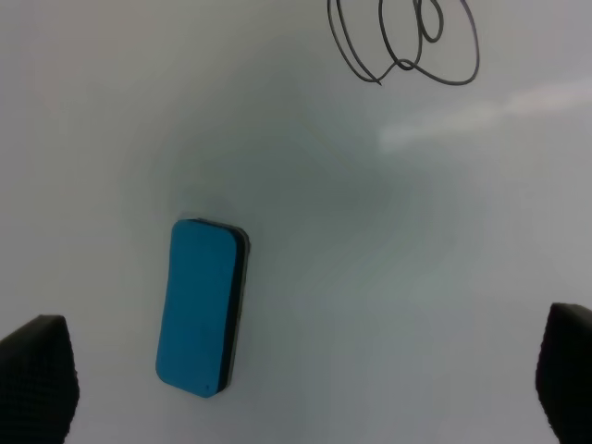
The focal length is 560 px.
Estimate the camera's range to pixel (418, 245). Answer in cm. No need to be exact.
I'd estimate 32 centimeters.
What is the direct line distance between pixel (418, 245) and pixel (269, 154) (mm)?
The distance is about 110 millimeters.
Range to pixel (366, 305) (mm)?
About 337 millimeters from the camera.
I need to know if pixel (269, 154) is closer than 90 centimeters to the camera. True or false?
true
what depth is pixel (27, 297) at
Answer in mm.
451 millimeters from the camera.
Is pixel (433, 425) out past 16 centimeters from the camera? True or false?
true
